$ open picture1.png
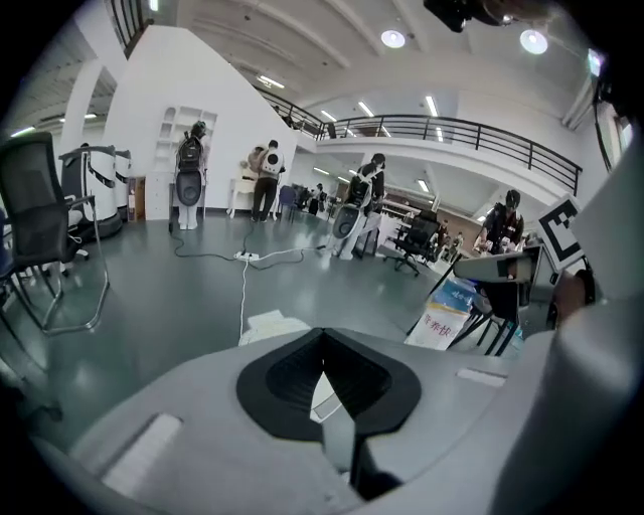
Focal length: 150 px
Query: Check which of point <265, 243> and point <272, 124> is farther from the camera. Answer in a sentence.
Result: Between point <265, 243> and point <272, 124>, the more distant from the lens is point <272, 124>.
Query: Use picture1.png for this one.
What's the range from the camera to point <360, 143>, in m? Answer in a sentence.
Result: Point <360, 143> sits 3.73m from the camera.
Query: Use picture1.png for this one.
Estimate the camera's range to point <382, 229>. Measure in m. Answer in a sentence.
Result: The estimated depth of point <382, 229> from the camera is 1.99m.
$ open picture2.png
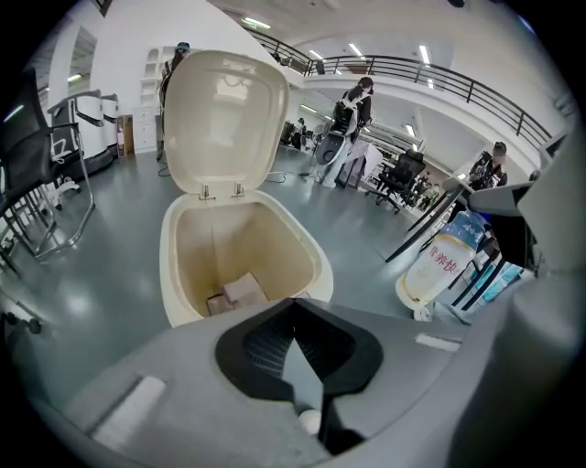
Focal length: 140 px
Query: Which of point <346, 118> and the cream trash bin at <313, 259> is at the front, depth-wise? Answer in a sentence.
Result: Point <346, 118> and the cream trash bin at <313, 259> differ in depth, and the closer of them is the cream trash bin at <313, 259>.
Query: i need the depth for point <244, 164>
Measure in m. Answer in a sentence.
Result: Point <244, 164> sits 0.25m from the camera.
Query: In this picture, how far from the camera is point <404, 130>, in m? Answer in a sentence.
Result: Point <404, 130> has a depth from the camera of 3.47m.
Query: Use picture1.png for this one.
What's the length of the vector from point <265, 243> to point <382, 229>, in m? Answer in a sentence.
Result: Taking depth into account, point <265, 243> and point <382, 229> are 1.59m apart.
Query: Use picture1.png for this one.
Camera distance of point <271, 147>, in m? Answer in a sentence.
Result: The distance between the lens and point <271, 147> is 2.38m.
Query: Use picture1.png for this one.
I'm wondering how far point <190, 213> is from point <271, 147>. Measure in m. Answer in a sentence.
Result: The distance from point <271, 147> to point <190, 213> is 1.82m.
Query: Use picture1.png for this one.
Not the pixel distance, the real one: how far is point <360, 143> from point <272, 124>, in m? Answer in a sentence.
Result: The distance separating point <360, 143> and point <272, 124> is roughly 2.46m.
